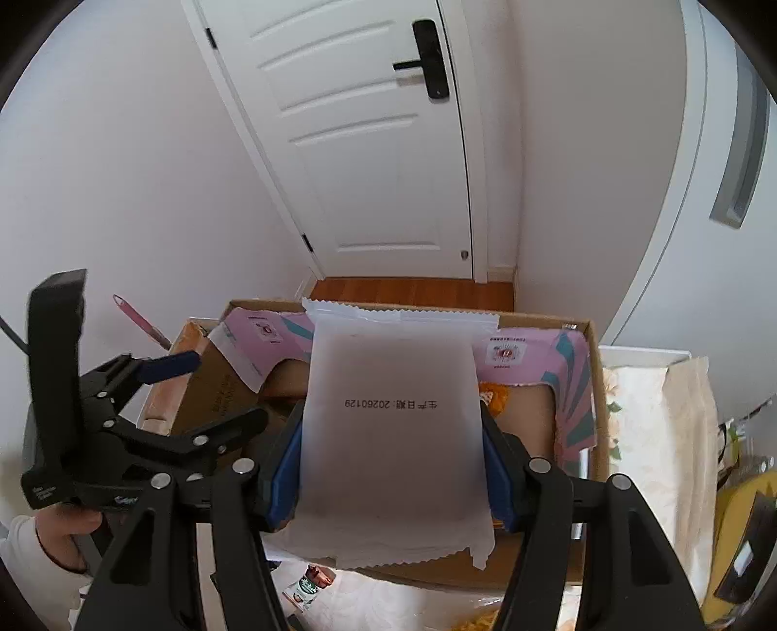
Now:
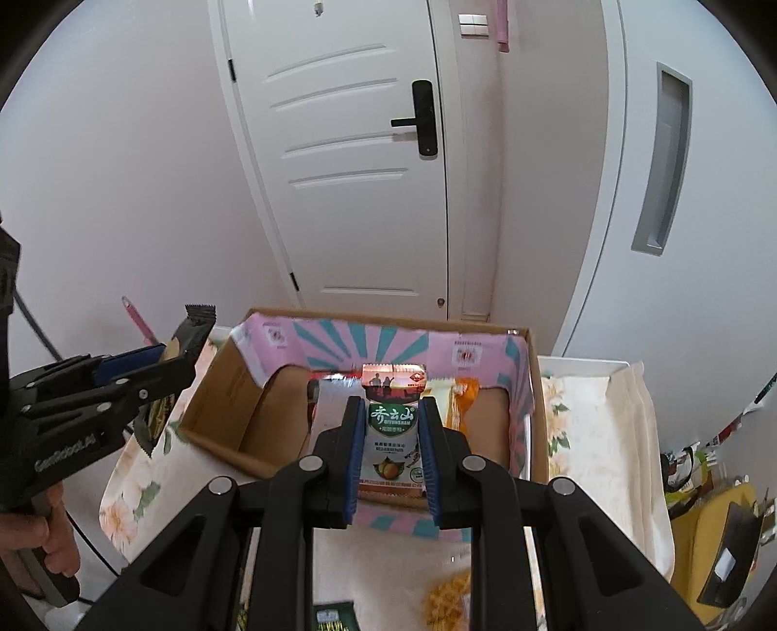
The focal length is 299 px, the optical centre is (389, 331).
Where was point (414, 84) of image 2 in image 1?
[415, 24]
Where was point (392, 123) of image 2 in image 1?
[395, 67]
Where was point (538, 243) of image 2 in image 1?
[580, 194]
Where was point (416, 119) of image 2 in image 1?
[421, 60]
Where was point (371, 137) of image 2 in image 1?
[374, 84]
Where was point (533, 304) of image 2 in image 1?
[575, 266]
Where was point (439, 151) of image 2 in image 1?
[451, 92]
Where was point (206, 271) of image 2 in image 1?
[209, 246]
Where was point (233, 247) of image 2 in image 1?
[237, 216]
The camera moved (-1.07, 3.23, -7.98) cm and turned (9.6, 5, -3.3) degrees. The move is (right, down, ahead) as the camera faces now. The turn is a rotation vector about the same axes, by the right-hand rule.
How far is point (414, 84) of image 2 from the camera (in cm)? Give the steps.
In image 1: (415, 24)
Lens distortion: too large to triangulate
Depth ~ 69.8 cm
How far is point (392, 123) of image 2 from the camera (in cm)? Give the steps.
In image 1: (395, 67)
Lens distortion: too large to triangulate
Depth ~ 79.9 cm
